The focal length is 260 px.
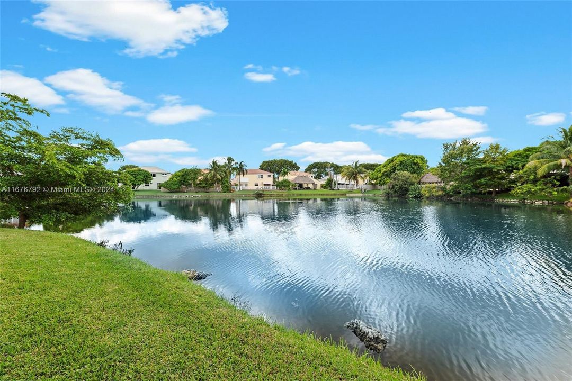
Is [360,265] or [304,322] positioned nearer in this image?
[304,322]

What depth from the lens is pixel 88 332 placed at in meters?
4.49

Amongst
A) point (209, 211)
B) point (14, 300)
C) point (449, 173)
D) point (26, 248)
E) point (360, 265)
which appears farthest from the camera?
point (449, 173)

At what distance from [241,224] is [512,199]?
149 feet

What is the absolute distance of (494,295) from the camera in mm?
8875

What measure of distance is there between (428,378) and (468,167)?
5347 centimetres

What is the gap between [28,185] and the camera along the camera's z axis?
12.3 m

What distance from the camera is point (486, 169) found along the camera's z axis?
4347cm

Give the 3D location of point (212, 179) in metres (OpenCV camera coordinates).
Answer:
(-20.62, -3.18, 72.00)

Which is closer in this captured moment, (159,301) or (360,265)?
(159,301)

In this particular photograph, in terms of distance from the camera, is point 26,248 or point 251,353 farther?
point 26,248

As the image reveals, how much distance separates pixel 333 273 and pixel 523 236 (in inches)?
607

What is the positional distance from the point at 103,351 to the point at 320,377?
3446 mm

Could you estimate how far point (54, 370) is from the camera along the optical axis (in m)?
3.66

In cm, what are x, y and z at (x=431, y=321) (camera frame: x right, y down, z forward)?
(406, 366, 718)

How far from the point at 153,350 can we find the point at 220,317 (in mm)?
1580

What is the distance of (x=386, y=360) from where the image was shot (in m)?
5.62

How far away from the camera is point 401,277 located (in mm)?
10617

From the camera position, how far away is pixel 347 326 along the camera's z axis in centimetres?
682

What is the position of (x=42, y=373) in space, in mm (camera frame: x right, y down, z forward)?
(-3396, 2554, 3600)

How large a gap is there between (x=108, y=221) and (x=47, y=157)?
1715cm

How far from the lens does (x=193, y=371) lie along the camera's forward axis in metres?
3.89

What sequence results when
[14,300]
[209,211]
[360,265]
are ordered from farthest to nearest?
[209,211]
[360,265]
[14,300]
